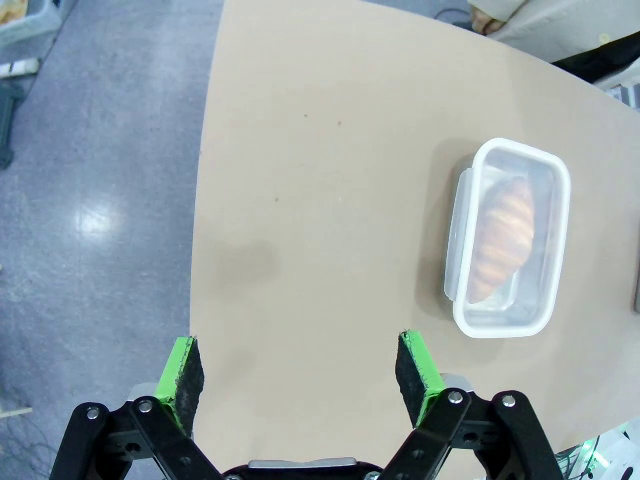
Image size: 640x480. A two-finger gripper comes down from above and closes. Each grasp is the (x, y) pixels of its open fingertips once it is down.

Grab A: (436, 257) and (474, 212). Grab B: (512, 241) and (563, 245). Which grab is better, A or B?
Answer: B

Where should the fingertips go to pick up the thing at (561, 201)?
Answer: [[429, 241], [481, 228]]

